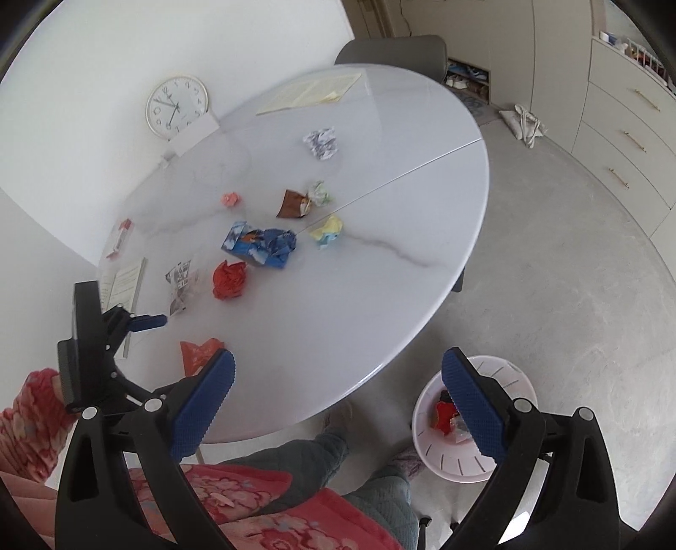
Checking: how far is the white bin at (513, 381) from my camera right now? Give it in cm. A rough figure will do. Depth: 42cm.
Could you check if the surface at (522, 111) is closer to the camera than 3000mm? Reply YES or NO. YES
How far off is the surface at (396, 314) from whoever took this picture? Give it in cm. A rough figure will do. Depth: 29cm.
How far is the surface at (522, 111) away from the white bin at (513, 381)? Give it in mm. Around 1833mm, point to point.
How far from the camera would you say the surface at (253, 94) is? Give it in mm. It's about 797mm away.
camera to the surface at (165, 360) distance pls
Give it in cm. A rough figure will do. Looks like 37cm.
